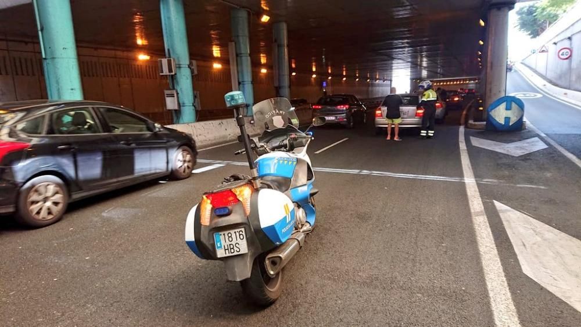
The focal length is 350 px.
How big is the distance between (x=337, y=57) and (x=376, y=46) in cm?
665

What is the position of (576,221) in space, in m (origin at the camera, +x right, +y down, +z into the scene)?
(3.74, 0.76, 4.63)

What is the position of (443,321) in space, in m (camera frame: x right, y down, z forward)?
(1.15, 1.19, 2.67)

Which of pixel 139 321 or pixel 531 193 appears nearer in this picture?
pixel 139 321

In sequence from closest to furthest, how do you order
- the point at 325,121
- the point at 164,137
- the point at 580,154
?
1. the point at 325,121
2. the point at 164,137
3. the point at 580,154

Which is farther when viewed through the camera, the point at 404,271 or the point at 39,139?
the point at 39,139

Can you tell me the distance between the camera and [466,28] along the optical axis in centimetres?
2286

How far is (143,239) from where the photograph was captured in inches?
173

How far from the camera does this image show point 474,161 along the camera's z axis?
28.3 feet

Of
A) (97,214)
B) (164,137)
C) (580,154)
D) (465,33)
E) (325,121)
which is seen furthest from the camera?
(465,33)

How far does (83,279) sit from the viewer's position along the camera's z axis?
11.5 feet

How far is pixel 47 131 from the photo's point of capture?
5102mm

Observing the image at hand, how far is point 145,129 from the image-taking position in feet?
22.5

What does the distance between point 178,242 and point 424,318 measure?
2.88 m

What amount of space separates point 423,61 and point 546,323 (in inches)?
1716

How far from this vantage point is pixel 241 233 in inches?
103

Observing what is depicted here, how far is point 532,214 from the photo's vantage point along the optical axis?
16.2 feet

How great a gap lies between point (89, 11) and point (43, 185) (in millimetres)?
13386

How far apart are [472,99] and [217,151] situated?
108ft

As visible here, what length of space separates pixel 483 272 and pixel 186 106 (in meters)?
11.2

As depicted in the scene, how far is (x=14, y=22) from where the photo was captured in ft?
53.3

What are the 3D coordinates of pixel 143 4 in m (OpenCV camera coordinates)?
(-6.03, -6.52, 14.56)

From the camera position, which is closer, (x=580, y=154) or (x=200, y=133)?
(x=580, y=154)
